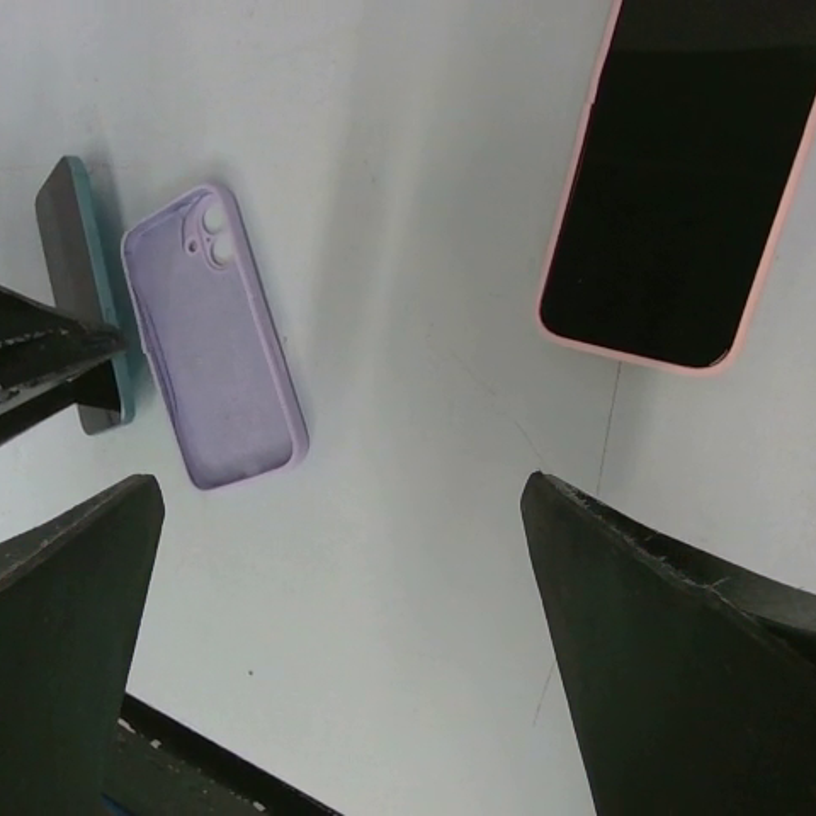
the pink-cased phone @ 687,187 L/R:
right
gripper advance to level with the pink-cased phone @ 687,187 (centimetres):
13
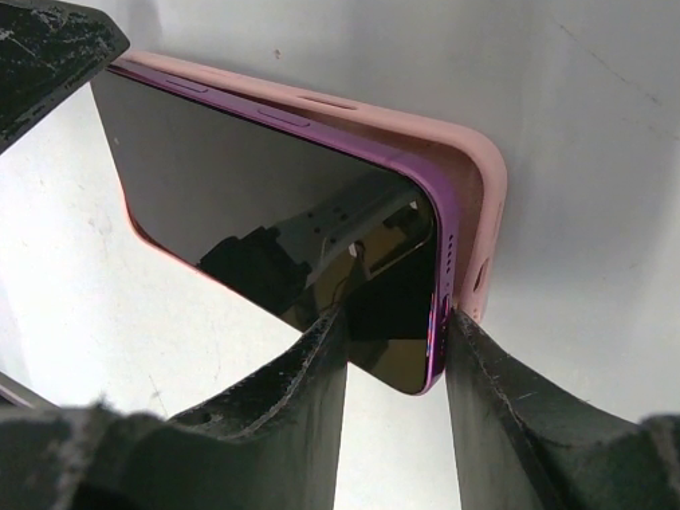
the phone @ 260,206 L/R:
left
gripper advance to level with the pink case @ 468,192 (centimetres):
2
